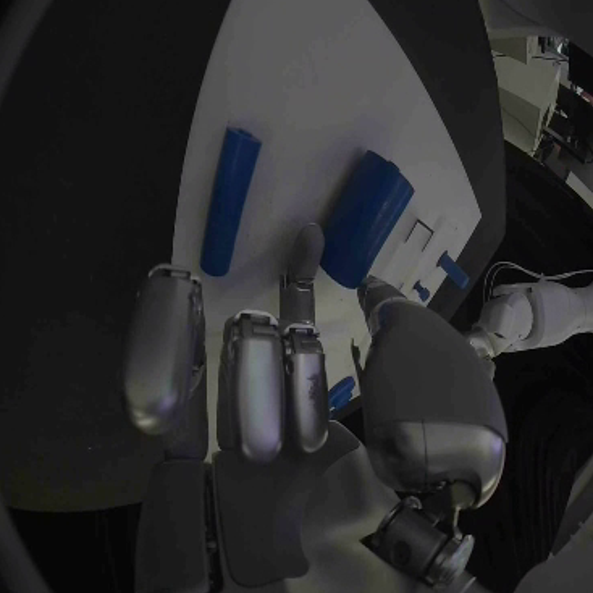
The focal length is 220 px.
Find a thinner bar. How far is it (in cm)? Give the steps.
Position in the image: (231, 201)
Opposite edges: (209, 275), (245, 131)
Span in pixels = √((245 − 209)² + (275 − 131)²) = 148 px
True span ≈ 4.9 cm
Distance from the camera = focal length × true span ÷ span in pixels = 220 × 4.9 ÷ 148 = 7.3 cm
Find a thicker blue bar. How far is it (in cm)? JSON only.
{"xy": [365, 217], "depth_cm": 10.7}
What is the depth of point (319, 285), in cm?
15.9
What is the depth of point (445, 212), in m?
0.208
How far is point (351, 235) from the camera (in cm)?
11.2
